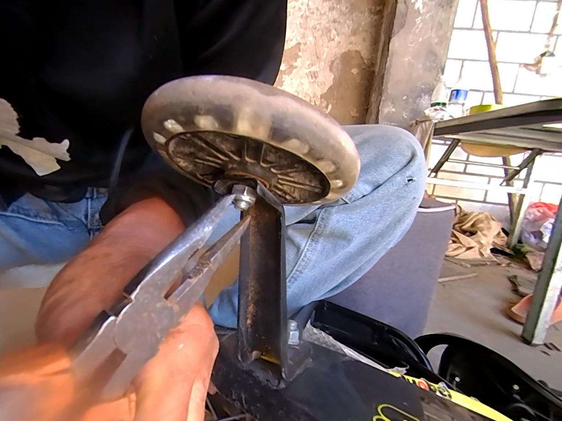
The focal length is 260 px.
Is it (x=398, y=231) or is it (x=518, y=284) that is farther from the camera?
(x=518, y=284)

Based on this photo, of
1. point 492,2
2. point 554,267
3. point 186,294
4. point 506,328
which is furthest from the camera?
point 492,2

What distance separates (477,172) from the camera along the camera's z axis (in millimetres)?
1450

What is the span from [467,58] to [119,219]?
5.673ft

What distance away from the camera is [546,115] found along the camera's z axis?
54.8 centimetres

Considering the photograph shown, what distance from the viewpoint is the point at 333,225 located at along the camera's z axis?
0.28 m

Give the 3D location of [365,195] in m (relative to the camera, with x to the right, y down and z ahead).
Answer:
(0.089, -0.016, 0.276)

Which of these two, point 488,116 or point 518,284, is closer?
point 488,116

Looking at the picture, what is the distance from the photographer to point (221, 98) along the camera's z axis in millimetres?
87

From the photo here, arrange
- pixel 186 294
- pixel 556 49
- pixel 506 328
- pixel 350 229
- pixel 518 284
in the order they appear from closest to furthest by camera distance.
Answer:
1. pixel 186 294
2. pixel 350 229
3. pixel 506 328
4. pixel 518 284
5. pixel 556 49

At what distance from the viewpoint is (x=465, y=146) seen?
132.5 centimetres

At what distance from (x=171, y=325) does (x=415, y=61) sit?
1443 millimetres

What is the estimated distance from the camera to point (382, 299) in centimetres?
46.2

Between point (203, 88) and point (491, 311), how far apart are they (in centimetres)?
96.0

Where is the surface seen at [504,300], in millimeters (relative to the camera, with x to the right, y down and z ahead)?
(689, 279, 801)

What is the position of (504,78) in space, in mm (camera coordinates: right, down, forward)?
(1096, -645, 1264)

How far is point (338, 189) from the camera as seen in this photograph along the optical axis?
0.424ft

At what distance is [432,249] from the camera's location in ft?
1.56

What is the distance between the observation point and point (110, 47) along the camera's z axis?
0.15 m

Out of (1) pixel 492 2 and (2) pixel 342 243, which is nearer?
(2) pixel 342 243

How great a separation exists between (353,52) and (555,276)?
140.9cm

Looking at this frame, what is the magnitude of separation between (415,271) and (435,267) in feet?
0.19

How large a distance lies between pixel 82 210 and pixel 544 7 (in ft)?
5.42
